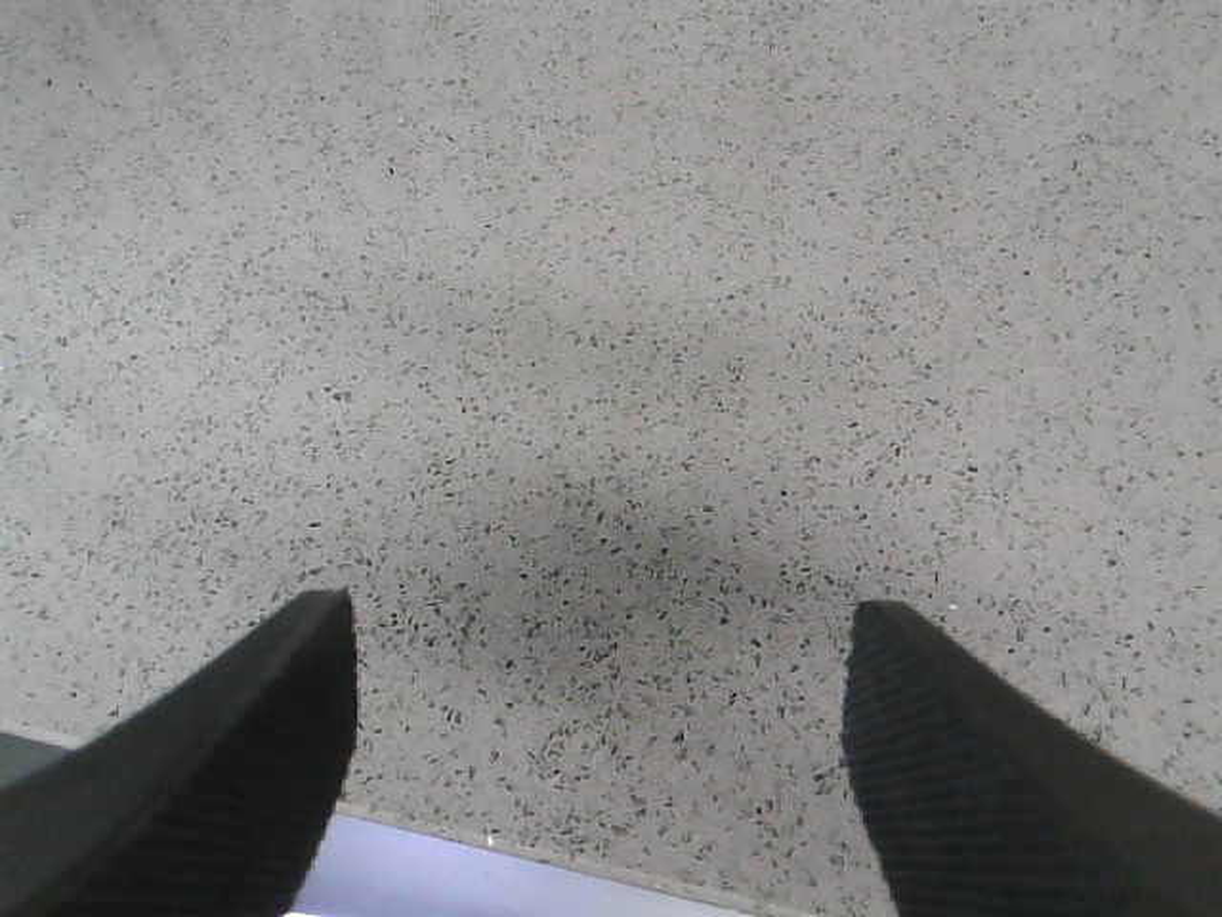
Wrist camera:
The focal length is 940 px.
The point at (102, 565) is 0.00m above the table.
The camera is 0.27m above the table.
